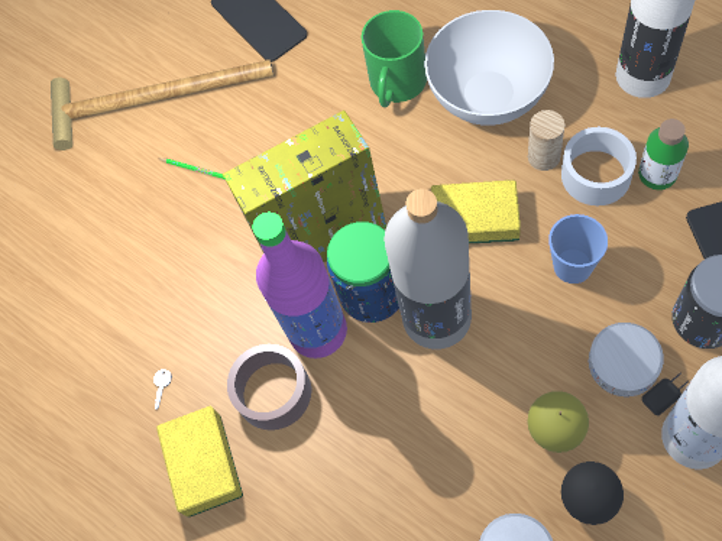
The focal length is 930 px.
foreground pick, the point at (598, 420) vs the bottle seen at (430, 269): bottle seen at (430, 269)
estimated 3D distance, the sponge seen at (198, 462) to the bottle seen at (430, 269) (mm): 377
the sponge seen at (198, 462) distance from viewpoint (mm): 1104
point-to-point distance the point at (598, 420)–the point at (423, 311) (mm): 256
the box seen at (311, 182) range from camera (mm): 1055
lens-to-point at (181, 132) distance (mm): 1344
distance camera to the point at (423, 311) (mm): 1051
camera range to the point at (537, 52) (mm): 1274
